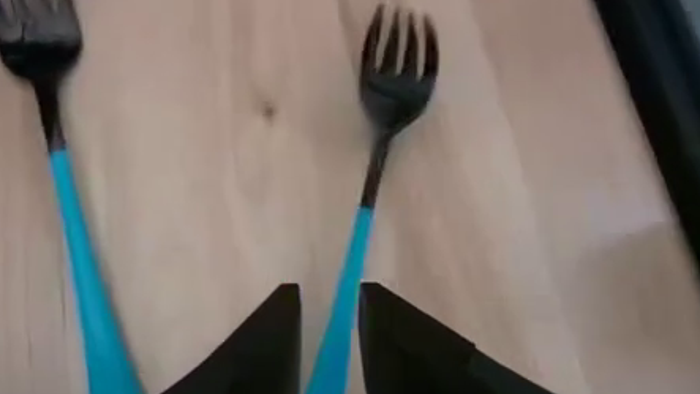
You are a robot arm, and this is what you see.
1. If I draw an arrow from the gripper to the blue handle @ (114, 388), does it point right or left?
left
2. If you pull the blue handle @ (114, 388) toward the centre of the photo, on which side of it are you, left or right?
right
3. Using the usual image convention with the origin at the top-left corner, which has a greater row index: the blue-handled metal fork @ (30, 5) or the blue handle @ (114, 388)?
the blue handle
